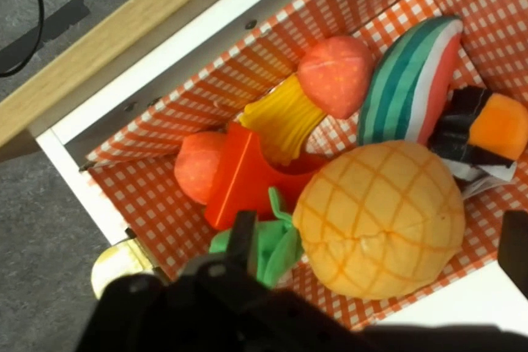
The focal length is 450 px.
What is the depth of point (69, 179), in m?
0.278
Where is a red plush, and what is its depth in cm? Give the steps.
Position in the image: (336, 63)
Edge pixels: (316, 104), (361, 41)
Size in pixels = √((361 − 316)² + (104 − 41)²) = 77 px
True size ≈ 4.9 cm
Distance = focal length × true size ÷ size in pixels = 450 × 4.9 ÷ 77 = 28.6 cm
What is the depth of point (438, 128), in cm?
28.6
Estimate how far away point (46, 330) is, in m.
1.315
